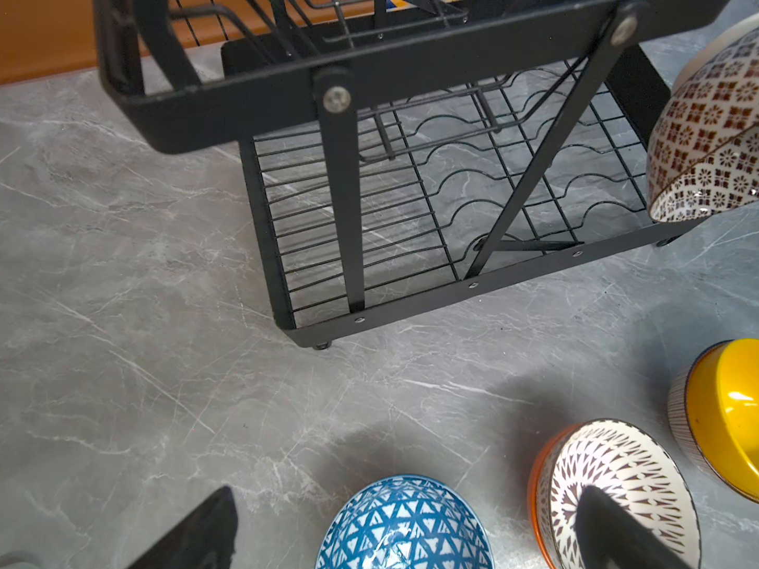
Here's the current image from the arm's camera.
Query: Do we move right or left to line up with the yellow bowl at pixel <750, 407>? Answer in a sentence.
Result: With respect to the fingers, the yellow bowl at pixel <750, 407> is located on the right.
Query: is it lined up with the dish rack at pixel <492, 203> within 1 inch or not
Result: nope
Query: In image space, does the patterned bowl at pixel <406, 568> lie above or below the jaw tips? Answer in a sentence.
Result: In the picture, the patterned bowl at pixel <406, 568> is below the jaw tips.
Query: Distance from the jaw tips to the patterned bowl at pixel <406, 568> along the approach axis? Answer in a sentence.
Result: The gripper's remaining advance to be level with the patterned bowl at pixel <406, 568> is 3.5 inches.
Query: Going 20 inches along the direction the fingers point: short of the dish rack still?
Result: nope
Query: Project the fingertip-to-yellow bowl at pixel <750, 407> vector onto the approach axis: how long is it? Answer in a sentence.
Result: The forward distance from the fingertips along the gripper's axis to the yellow bowl at pixel <750, 407> is 6.4 inches.
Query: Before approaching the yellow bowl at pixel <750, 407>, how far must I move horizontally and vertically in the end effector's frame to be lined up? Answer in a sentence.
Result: It's 11.1 inches to the right and 4.5 inches down in the gripper's frame.
